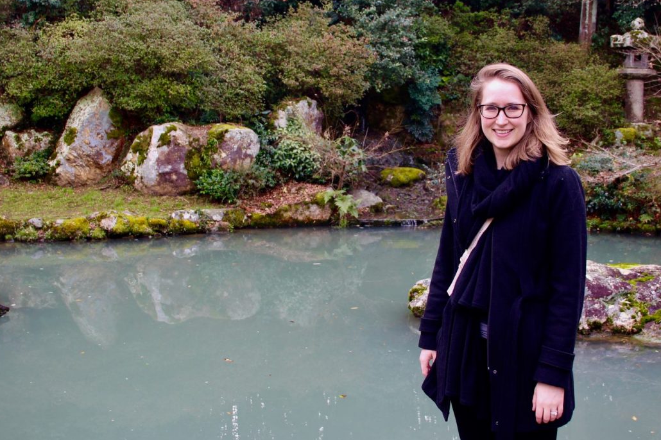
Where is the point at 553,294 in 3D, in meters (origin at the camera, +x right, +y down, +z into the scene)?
(0.68, 0.22, 1.90)

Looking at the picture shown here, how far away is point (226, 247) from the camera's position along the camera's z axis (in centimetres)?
930

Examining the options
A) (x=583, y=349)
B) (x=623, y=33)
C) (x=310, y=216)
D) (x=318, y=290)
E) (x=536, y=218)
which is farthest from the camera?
(x=623, y=33)

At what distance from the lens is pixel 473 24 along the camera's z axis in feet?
53.6

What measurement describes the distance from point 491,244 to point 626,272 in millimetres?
4458

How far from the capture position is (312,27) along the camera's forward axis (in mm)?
13319

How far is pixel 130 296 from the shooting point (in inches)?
274

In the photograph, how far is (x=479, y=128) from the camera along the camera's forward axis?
7.04ft

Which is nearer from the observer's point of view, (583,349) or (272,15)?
(583,349)

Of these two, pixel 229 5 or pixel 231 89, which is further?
pixel 229 5

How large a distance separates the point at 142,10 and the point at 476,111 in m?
11.0

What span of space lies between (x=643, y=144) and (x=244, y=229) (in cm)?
814

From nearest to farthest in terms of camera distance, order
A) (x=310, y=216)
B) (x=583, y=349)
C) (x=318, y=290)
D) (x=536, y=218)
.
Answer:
(x=536, y=218) → (x=583, y=349) → (x=318, y=290) → (x=310, y=216)

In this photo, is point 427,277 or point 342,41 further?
point 342,41

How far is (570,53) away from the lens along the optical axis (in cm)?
1407

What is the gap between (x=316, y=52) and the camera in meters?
12.4

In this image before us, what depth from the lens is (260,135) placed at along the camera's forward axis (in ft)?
39.3

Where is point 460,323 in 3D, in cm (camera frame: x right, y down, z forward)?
(42, 34, 206)

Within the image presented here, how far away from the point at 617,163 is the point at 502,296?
351 inches

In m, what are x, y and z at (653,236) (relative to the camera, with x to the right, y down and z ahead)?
(5.18, 0.26, 9.94)

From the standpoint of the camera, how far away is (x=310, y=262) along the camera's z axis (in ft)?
27.9

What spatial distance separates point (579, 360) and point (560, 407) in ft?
11.1

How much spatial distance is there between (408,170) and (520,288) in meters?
10.8
